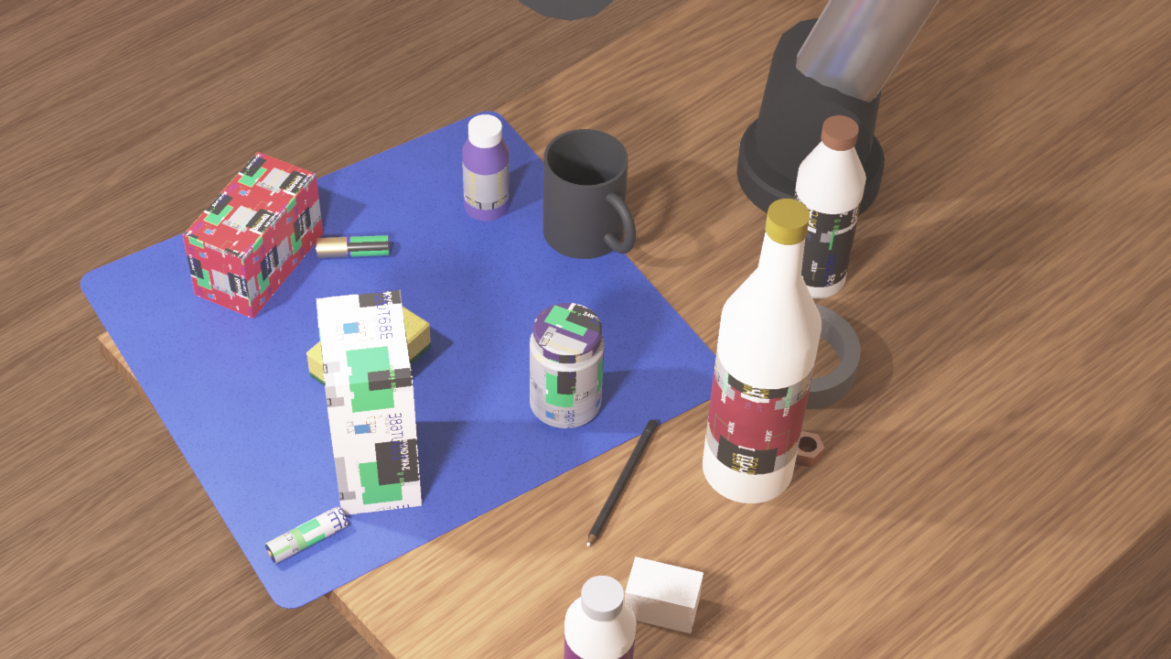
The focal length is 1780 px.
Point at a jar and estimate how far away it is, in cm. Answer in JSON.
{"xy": [566, 365], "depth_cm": 144.0}
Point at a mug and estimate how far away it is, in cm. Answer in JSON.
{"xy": [583, 208], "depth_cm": 158.3}
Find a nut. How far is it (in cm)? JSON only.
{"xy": [812, 444], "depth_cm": 149.5}
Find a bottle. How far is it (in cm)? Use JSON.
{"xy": [831, 205], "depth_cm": 152.1}
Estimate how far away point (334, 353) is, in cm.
133.4
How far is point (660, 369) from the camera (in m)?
1.550
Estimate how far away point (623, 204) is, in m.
1.568
